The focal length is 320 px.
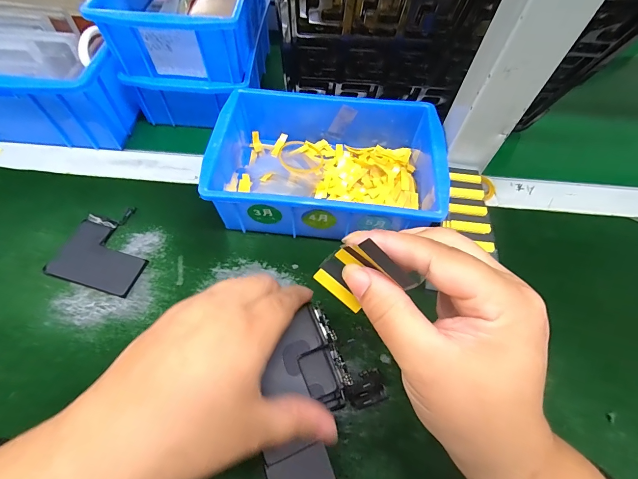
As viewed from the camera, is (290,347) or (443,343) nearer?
(443,343)

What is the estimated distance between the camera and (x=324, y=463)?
0.595ft

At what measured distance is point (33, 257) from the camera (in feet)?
0.92

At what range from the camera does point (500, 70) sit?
0.21 metres

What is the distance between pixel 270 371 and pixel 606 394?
0.26 m

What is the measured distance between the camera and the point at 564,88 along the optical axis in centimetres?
32.4

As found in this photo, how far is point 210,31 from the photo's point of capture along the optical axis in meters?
0.28

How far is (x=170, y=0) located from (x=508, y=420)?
46.2 cm

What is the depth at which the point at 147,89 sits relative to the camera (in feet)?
1.11

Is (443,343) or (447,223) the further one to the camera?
(447,223)

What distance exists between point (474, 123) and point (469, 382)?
0.20 m

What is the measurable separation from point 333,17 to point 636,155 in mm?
1726

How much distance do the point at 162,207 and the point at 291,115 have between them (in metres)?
0.16

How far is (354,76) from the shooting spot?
335mm

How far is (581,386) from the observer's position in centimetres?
24.7

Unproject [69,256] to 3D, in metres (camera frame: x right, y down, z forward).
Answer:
(-0.215, 0.015, 0.277)

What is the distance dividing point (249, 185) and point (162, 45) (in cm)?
14.6

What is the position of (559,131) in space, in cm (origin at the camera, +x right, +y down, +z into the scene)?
(117.4, -52.6, 156.8)

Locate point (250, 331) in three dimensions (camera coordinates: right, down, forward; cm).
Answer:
(-3.3, 4.5, 15.7)

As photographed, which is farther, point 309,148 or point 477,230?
point 309,148

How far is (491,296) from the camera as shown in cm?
12.8

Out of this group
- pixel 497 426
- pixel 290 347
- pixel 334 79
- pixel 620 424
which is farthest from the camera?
pixel 334 79

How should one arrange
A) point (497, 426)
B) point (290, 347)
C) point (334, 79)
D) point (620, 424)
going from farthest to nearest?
point (334, 79), point (620, 424), point (290, 347), point (497, 426)
